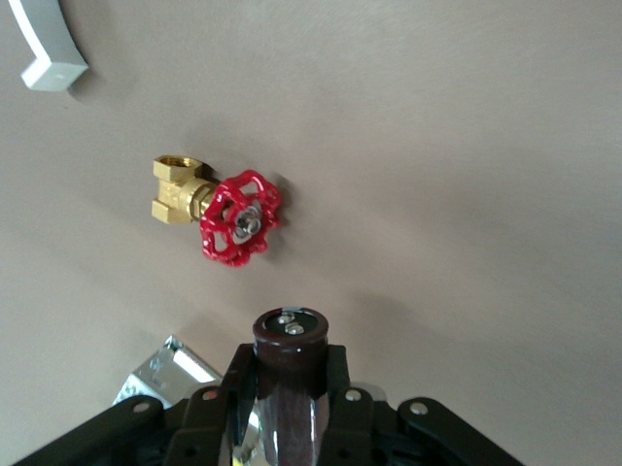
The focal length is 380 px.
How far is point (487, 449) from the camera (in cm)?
9.2
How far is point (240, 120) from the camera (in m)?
0.21
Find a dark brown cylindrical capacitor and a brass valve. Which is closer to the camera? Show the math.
Dark brown cylindrical capacitor: at (290, 334), depth ≈ 15.0 cm
Brass valve: at (185, 194), depth ≈ 20.3 cm
Depths: 15.0 < 20.3
Closer: dark brown cylindrical capacitor
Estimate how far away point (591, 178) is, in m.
0.17
